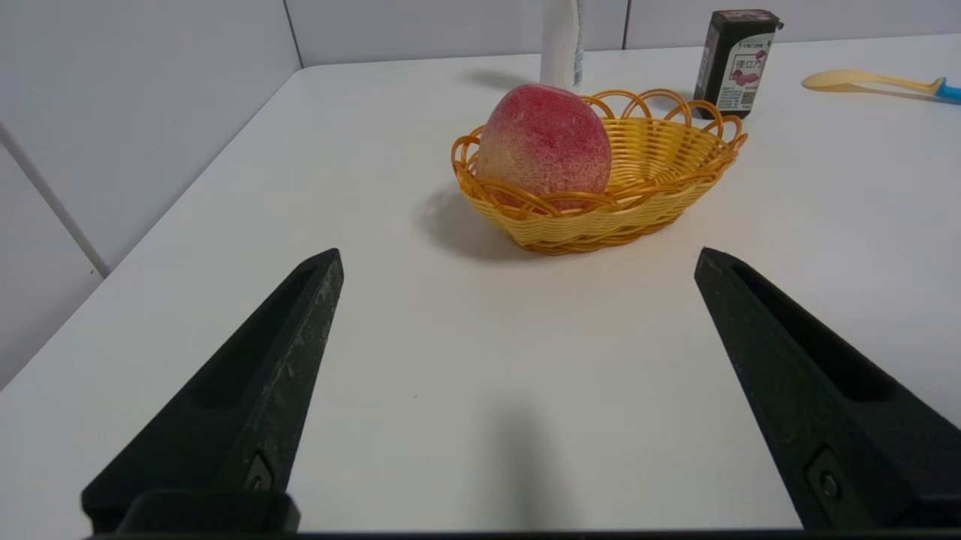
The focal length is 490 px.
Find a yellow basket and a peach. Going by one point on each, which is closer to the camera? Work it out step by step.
Yellow basket: pixel (672, 156), depth: about 32.7 cm
Peach: pixel (545, 145), depth: about 24.8 cm
Compare the depths: 24.8 < 32.7
Closer to the camera: peach
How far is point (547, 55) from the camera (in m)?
0.45
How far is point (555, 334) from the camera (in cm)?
24.5
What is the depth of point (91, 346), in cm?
26.0
